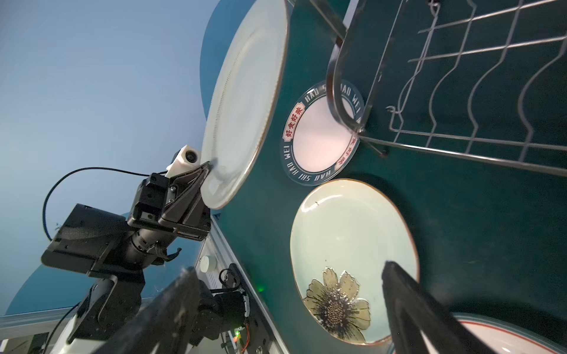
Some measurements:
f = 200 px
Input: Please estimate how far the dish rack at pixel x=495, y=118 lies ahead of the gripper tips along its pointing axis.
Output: Moving straight along its axis, the tool tip reaches the level of the dish rack at pixel x=495, y=118 after 0.15 meters.
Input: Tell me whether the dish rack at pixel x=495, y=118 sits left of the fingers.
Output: No
